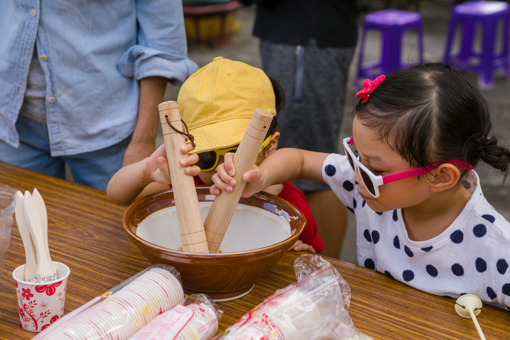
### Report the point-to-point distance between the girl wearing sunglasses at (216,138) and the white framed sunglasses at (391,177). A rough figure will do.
That's roughly 23 cm.

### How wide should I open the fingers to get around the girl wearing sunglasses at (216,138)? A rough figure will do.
My estimate is 27 cm.

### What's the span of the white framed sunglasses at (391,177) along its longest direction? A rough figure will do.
Maybe 14 cm.

